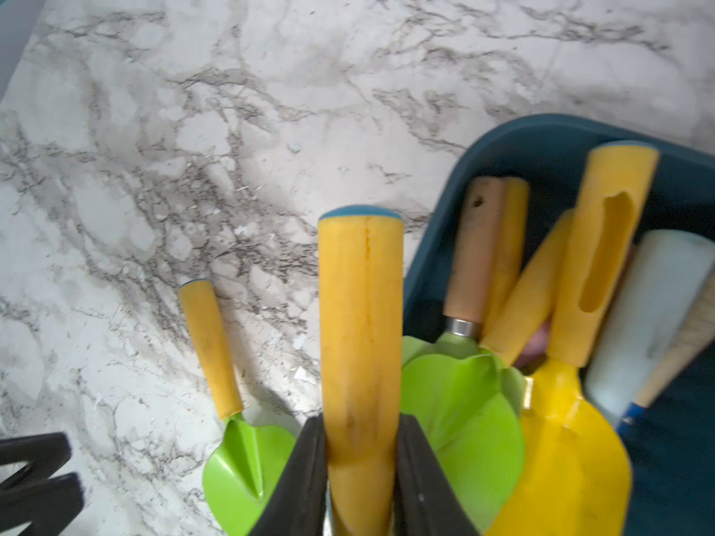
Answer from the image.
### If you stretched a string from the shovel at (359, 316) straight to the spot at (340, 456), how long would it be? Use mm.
Around 35 mm, point to point.

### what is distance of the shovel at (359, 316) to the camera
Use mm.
The camera is 72 mm from the shovel at (359, 316).

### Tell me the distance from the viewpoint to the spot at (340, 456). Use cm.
It's about 7.7 cm away.

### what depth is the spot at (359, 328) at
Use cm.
Roughly 7.2 cm.

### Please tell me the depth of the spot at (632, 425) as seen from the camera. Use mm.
About 187 mm from the camera.

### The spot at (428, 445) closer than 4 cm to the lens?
No

